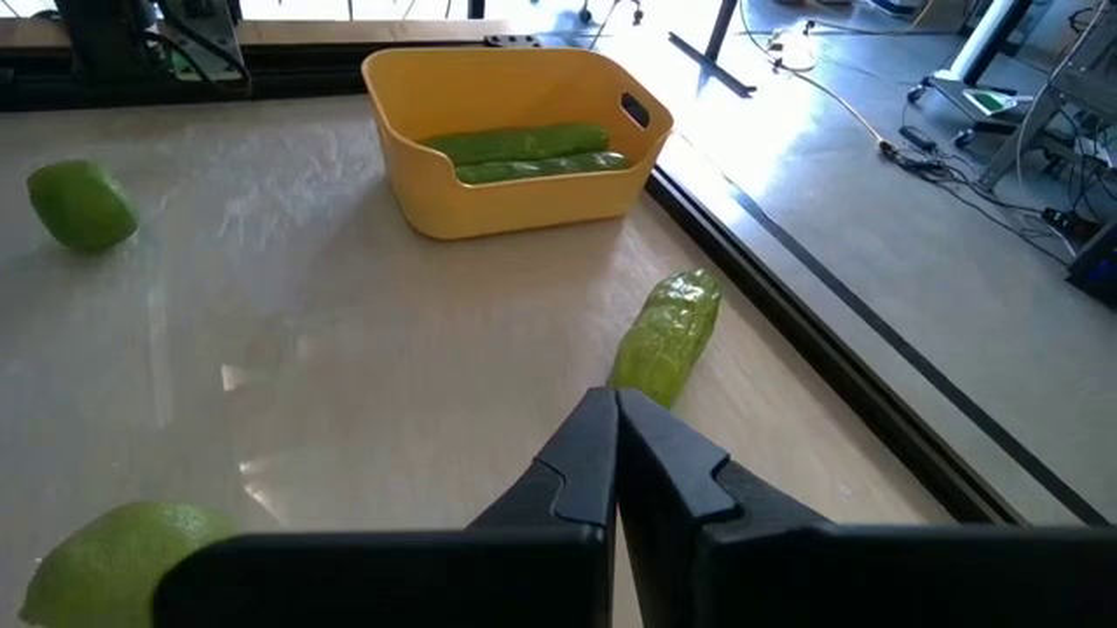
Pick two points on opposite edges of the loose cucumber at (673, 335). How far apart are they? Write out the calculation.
Actual size ≈ 4.0 cm
Edge pixels: (638, 317), (701, 350)
Size in the image = √((701 − 638)² + (350 − 317)²) = 71 px
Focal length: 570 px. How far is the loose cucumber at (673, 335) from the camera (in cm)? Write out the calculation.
Depth = focal length × actual size ÷ size in the image = 570 × 4.0 ÷ 71 = 32.1 cm
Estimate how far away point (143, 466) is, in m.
0.25
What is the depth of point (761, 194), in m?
2.30
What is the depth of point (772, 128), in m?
2.78
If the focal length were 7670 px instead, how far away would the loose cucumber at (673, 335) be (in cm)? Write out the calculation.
Depth = focal length × actual size ÷ size in the image = 7670 × 4.0 ÷ 71 = 432.1 cm
